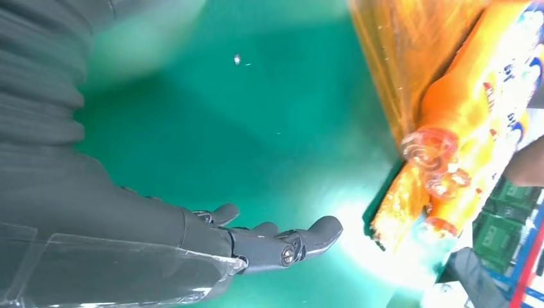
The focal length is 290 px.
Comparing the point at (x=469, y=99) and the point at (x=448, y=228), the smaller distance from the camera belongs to the point at (x=469, y=99).
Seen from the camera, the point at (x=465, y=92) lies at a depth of thirty-one centimetres.
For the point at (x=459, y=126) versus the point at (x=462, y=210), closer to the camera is the point at (x=459, y=126).
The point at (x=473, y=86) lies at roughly thirty-one centimetres from the camera.
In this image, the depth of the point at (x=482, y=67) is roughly thirty-two centimetres.
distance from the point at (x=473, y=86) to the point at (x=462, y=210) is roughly seventeen centimetres
